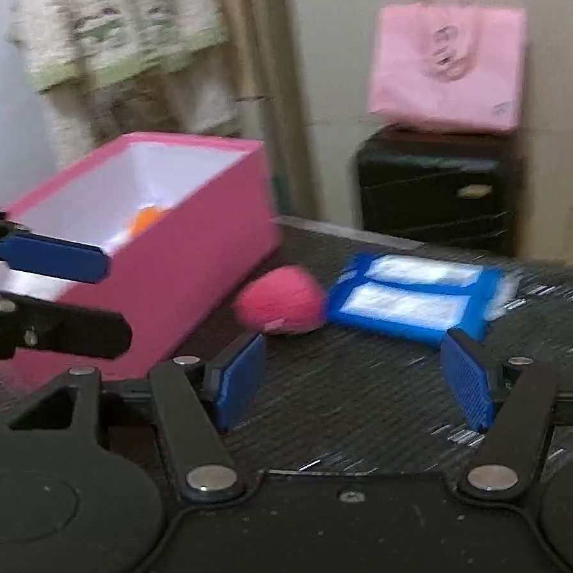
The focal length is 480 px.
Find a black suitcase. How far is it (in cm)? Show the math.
Position in the image: (452, 190)
Endpoints: (358, 185), (518, 195)
Span in the image = √((518 - 358)² + (195 - 185)²) = 160 px
Real span ≈ 33.9 cm
Distance from the camera = focal length × real span / span in the image = 480 × 33.9 / 160 = 101.7 cm
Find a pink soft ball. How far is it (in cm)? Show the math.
Position in the image: (285, 299)
Endpoints: (235, 299), (325, 299)
Span in the image = 325 - 235 = 90 px
Real span ≈ 7.3 cm
Distance from the camera = focal length × real span / span in the image = 480 × 7.3 / 90 = 38.9 cm
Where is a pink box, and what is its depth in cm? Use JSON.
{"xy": [214, 230], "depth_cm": 38.5}
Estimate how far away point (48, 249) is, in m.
0.183
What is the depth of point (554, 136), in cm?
103.0
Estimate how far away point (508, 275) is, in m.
0.384
